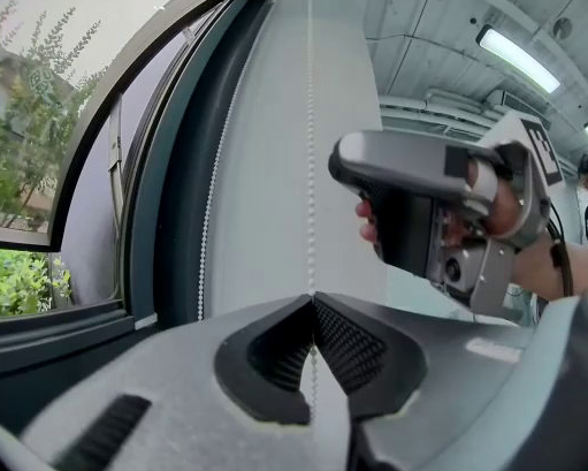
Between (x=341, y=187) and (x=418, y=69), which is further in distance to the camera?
(x=418, y=69)

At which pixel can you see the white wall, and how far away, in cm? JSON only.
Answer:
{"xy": [268, 151], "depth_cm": 22.1}

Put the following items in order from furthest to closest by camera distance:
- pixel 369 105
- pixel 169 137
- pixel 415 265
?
1. pixel 369 105
2. pixel 169 137
3. pixel 415 265

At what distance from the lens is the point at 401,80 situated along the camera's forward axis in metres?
1.170

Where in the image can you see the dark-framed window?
(2, 185)

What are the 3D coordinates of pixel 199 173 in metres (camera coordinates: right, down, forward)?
(-0.119, -0.075, 0.194)

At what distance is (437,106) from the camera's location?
111.1 centimetres

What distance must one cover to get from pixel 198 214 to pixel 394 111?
1.971 metres

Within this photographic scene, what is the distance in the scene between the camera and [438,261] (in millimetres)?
111

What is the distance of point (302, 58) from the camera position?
0.218 meters

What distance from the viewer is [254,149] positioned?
0.223m

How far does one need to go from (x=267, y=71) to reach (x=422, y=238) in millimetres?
342

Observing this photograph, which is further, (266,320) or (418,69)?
(418,69)

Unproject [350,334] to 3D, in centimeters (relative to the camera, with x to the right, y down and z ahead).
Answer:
(2.6, 4.8, 7.6)

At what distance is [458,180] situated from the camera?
2.62 inches

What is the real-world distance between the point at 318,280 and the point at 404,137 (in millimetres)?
172

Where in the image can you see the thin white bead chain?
(310,128)

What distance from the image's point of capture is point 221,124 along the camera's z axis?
21.1 cm

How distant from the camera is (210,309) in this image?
221 millimetres

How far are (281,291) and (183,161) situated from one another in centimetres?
20.7
